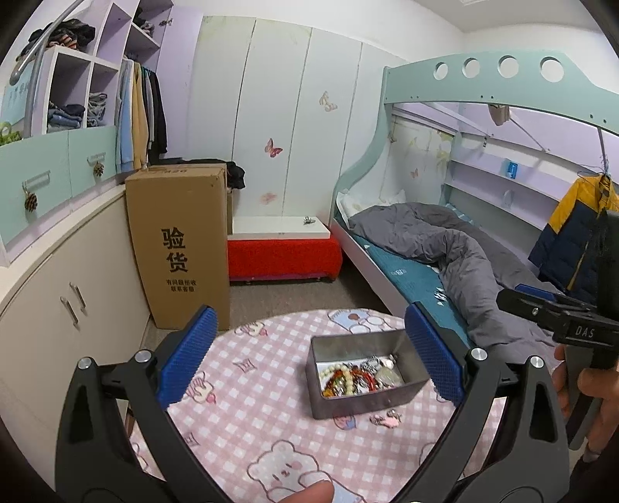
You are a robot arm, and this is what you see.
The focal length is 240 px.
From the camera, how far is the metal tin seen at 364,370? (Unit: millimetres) The metal tin seen at 364,370 sits about 305mm away.
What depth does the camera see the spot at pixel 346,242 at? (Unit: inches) Roughly 62.3in from the viewpoint.
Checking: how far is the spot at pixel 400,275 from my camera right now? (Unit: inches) It's 43.7in away.
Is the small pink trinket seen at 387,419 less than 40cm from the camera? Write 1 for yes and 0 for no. 1
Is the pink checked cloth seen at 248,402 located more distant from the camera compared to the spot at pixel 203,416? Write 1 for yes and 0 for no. 1
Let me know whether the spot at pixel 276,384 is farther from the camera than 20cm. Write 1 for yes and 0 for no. 1
